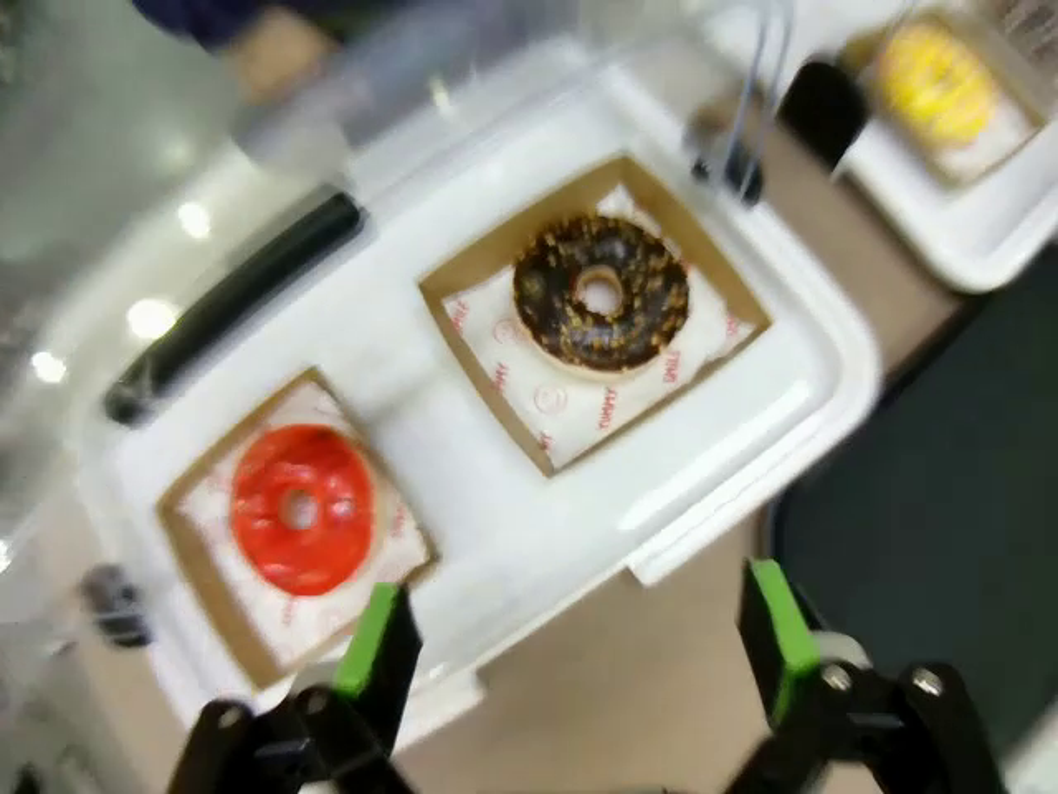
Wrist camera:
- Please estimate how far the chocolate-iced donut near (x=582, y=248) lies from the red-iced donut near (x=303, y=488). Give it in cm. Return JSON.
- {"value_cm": 19}
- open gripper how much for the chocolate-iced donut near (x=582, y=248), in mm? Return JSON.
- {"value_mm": 88}
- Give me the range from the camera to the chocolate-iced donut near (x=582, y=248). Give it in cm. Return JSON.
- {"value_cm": 31}
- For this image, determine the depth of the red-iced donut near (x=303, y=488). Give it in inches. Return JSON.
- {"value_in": 12}
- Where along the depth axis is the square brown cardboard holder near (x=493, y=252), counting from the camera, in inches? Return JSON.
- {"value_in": 13}
